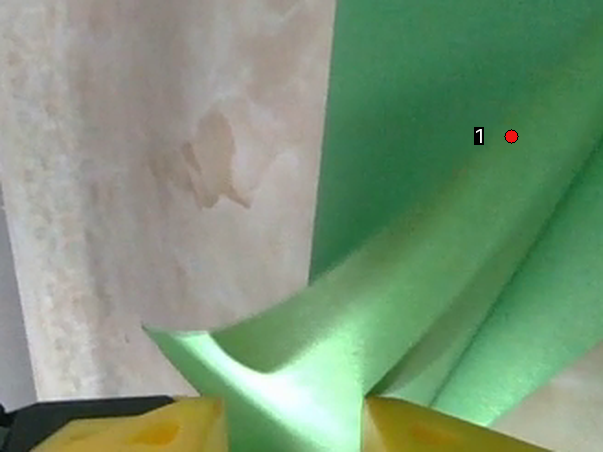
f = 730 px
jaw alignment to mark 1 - right: 3 cm; up: 4 cm
